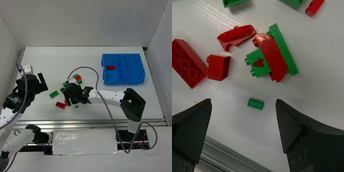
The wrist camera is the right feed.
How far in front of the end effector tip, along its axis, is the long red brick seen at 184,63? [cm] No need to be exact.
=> about 6 cm
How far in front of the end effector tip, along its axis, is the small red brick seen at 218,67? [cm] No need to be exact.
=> about 5 cm
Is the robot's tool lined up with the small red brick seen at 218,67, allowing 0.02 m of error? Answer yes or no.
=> no
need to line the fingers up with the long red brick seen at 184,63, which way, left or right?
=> left
